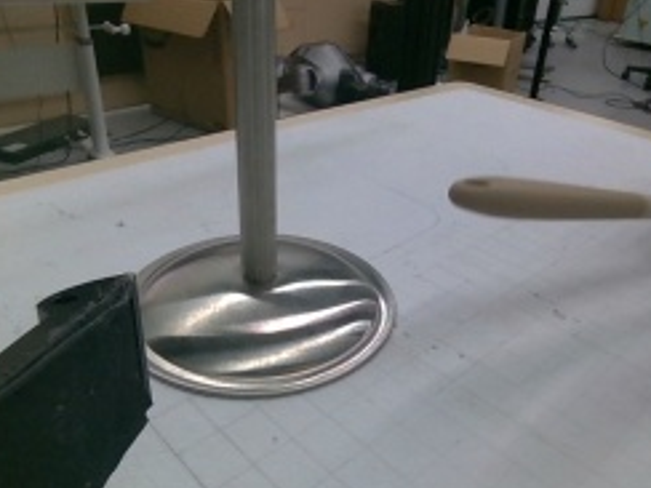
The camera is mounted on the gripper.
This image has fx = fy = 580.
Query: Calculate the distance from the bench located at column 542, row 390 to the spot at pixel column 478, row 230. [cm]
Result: About 16.4 cm
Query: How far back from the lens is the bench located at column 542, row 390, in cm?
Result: About 26.7 cm
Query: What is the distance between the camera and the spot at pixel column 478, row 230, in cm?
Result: About 41.1 cm
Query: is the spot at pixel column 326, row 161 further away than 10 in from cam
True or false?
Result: True
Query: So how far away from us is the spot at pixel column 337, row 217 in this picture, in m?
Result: About 0.419 m
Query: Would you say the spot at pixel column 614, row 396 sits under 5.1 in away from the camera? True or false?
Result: False
